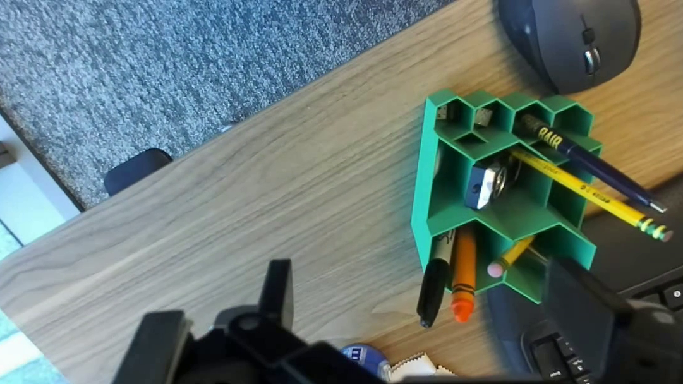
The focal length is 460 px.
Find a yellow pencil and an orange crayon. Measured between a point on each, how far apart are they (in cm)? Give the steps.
Yellow pencil: pixel (613, 206), depth ≈ 25.3 cm
Orange crayon: pixel (464, 282), depth ≈ 30.1 cm
Offset in the image plane ≈ 8.3 cm
Depth offset = 30.1 - 25.3 = 4.8 cm
Distance = sqrt(offset in the image plane^2 + depth offset^2) = sqrt(8.3^2 + 4.8^2) = 9.6 cm
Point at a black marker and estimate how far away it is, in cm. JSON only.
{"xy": [436, 272], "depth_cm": 29.8}
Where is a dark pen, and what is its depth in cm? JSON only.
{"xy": [596, 166], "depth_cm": 26.7}
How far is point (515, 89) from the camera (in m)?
0.336
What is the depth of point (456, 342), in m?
0.434
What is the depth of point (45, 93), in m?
1.117
